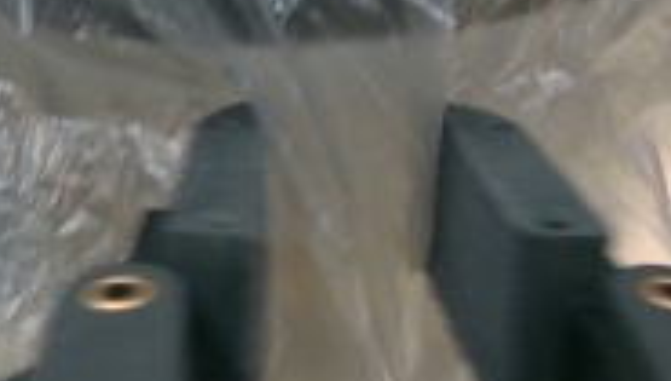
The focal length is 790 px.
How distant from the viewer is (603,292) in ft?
0.244

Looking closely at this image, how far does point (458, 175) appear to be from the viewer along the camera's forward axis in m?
0.091

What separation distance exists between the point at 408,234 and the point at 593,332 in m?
0.036

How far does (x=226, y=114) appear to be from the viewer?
0.093m

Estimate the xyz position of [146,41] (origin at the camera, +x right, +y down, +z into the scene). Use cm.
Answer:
(-2.2, -1.7, 8.9)

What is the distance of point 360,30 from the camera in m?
0.088

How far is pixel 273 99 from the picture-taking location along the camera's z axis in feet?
0.300

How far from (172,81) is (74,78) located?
12mm

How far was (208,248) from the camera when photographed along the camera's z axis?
0.238ft

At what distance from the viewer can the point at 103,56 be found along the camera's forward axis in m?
0.091

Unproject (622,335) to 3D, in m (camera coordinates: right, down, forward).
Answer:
(0.024, 0.012, 0.070)

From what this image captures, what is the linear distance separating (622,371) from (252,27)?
0.163 feet

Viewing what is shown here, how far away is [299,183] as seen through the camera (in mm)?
97

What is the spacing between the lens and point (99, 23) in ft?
0.288

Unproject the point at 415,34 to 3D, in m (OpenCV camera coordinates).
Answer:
(0.009, -0.018, 0.089)
